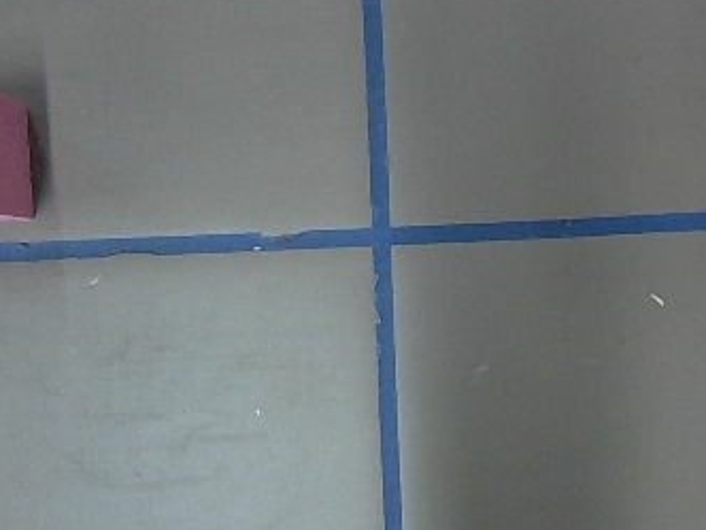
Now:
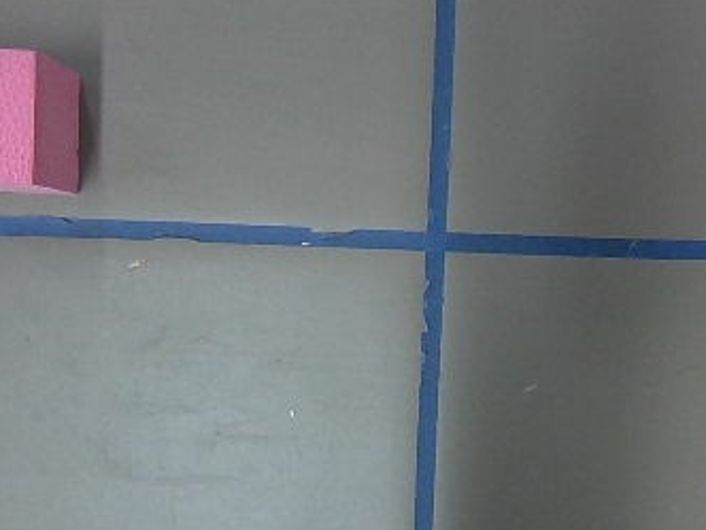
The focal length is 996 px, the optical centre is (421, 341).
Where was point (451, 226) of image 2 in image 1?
[395, 221]
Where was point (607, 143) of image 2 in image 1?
[535, 131]
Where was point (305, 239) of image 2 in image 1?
[256, 244]
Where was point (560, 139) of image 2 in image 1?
[491, 130]
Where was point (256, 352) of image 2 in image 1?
[218, 356]
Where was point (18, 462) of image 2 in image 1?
out of view
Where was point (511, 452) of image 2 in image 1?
[470, 431]
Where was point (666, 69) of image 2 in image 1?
[585, 56]
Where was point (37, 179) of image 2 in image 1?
out of view
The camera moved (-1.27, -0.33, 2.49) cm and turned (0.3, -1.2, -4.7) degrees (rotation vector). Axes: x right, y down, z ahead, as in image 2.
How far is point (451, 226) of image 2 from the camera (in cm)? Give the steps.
In image 1: (395, 221)
Lens distortion: small
With the camera's turn undone = (395, 221) rotated by (-0.3, 1.2, 4.7) degrees = (426, 225)
Shift in x = 426 − 451 = -25 px
Pixels from centre = 426 − 421 = 5 px
Depth = (focal length × move right − pixels from centre × move ahead) / shift = (996 × (-1.27) − 5 × 2.49) / (-25) = (-1264.92 − 12.45) / (-25) = -1277.37 / (-25) = 51.1 cm
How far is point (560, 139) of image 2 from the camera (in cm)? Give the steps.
In image 1: (491, 130)
Lens distortion: small
With the camera's turn undone = (491, 130) rotated by (-0.3, 1.2, 4.7) degrees = (529, 142)
Shift in x = 529 − 560 = -31 px
Pixels from centre = 529 − 421 = 108 px
Depth = (focal length × move right − pixels from centre × move ahead) / shift = (996 × (-1.27) − 108 × 2.49) / (-31) = (-1264.92 − 268.92) / (-31) = -1533.84 / (-31) = 49.5 cm
